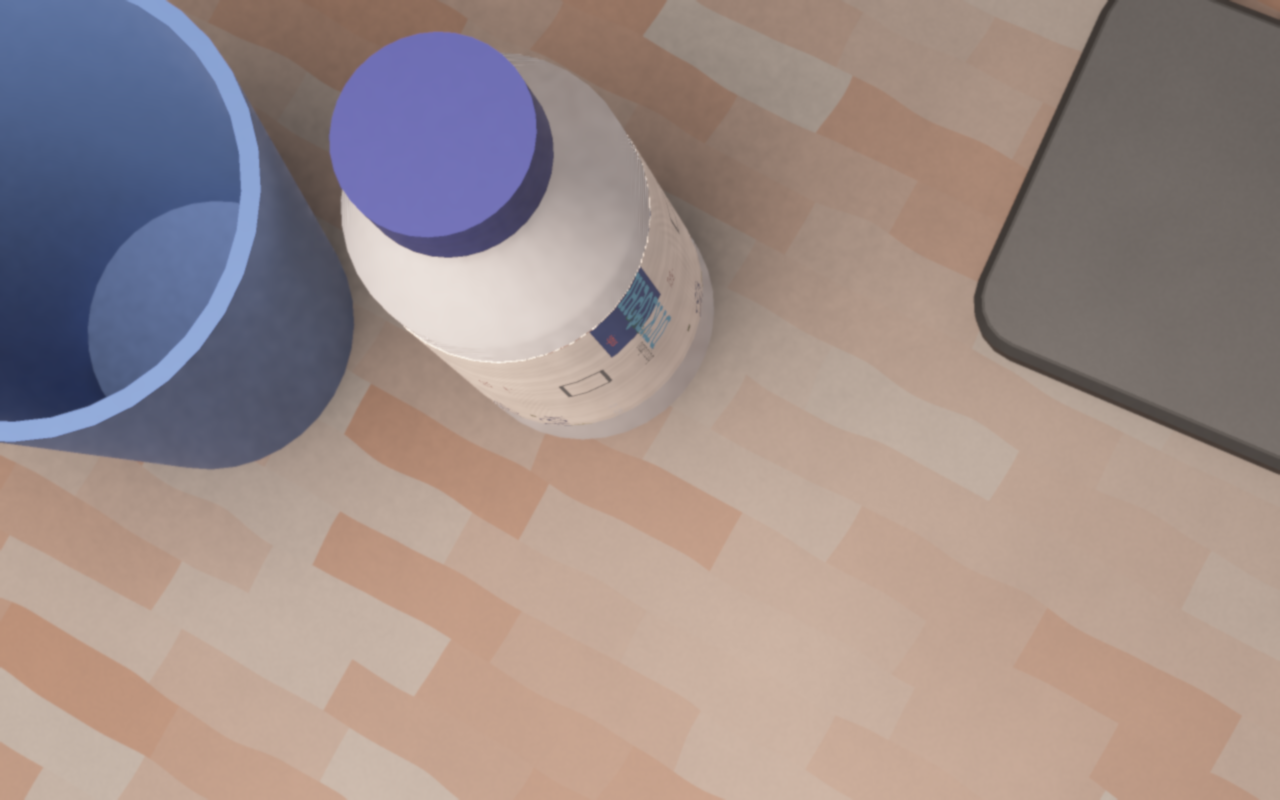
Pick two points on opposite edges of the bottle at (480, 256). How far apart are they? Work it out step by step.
Physical span ≈ 4.5 cm
Edges: (393, 315), (638, 152)
Apparent span = sqrt((638 - 393)^2 + (315 - 152)^2) = 294 px
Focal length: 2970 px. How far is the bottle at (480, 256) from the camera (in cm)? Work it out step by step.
Distance = focal length * physical span / apparent span = 2970 * 4.5 / 294 = 45.5 cm
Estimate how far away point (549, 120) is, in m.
0.436
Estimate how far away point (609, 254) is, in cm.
44.8
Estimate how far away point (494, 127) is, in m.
0.418
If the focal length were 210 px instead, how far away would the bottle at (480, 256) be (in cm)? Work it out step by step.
Distance = focal length * physical span / apparent span = 210 * 4.5 / 294 = 3.2 cm
